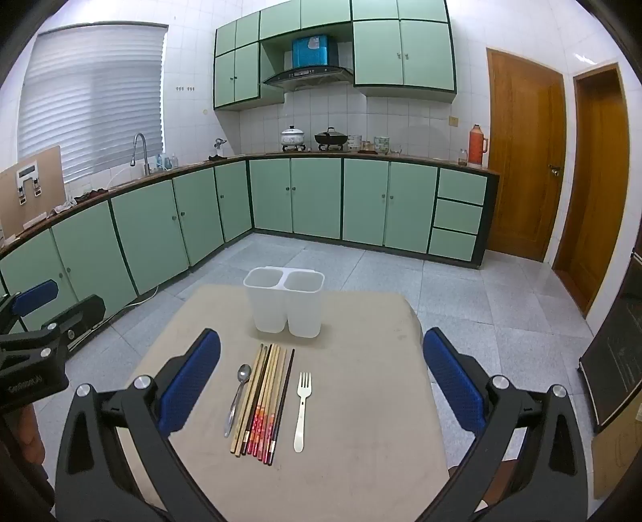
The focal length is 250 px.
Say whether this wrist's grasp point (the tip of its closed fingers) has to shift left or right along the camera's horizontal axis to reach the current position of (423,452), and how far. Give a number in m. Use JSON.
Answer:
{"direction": "right", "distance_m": 0.150}

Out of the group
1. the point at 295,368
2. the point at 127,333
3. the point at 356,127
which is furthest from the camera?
the point at 356,127

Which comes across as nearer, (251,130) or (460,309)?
(460,309)

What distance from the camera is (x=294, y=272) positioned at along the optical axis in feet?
1.63

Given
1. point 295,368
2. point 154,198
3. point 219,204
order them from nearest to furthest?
1. point 295,368
2. point 154,198
3. point 219,204

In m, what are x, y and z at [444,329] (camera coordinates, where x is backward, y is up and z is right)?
(-1.195, -0.361, 0.666)

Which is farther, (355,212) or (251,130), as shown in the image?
(251,130)

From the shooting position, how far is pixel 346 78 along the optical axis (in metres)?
1.74

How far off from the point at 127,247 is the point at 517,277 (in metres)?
2.93

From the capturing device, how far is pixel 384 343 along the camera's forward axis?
0.48 metres

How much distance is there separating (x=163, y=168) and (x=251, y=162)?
0.84m

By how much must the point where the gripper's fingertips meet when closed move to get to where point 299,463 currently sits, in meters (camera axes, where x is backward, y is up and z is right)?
(-0.132, -0.247, -0.033)

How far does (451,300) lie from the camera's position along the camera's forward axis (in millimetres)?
1403

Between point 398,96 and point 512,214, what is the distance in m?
1.54

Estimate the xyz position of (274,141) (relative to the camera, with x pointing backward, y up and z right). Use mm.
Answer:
(-2495, 1361, -536)

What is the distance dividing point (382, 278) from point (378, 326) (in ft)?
3.84

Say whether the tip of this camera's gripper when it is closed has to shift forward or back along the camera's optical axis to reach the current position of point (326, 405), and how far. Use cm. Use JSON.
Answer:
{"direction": "forward", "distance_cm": 22.7}

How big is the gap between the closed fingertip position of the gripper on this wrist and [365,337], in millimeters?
397

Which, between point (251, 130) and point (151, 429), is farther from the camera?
point (251, 130)

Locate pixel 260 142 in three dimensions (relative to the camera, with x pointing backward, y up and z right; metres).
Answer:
(-2.566, 1.397, -0.719)

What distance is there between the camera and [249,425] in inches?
12.16

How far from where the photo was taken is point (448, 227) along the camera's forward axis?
168.1cm

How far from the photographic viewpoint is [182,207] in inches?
60.77

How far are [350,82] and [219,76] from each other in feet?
4.54

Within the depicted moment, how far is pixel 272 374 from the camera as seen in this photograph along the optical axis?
408mm

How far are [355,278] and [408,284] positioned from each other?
36.6 cm

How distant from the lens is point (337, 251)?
2.03 m
